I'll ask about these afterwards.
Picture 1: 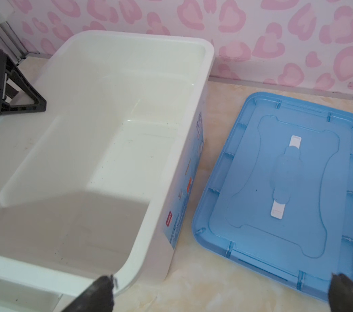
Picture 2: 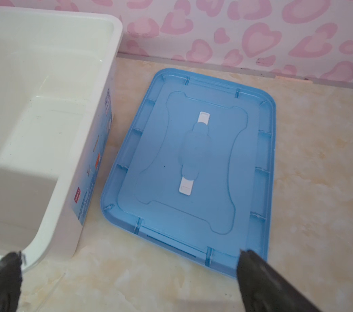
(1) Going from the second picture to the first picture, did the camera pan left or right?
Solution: left
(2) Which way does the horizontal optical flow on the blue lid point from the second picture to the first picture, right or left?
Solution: right
